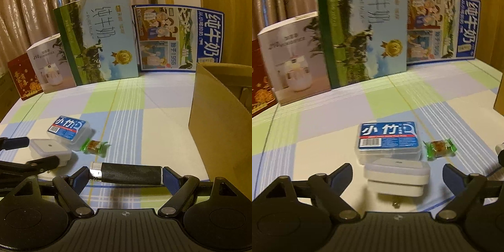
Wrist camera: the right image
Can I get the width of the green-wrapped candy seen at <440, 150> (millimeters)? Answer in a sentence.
For the green-wrapped candy seen at <440, 150>, the width is 23 millimeters.
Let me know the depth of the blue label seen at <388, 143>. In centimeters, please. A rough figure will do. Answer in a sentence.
Relative to the camera, the blue label seen at <388, 143> sits at a depth of 21 centimeters.
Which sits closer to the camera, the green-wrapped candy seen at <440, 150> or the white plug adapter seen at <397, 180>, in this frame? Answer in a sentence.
Between the green-wrapped candy seen at <440, 150> and the white plug adapter seen at <397, 180>, the lens is nearest to the white plug adapter.
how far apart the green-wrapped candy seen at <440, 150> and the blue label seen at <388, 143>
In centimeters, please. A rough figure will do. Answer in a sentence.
A string stretched from the green-wrapped candy seen at <440, 150> to the blue label seen at <388, 143> would measure 7 centimeters.
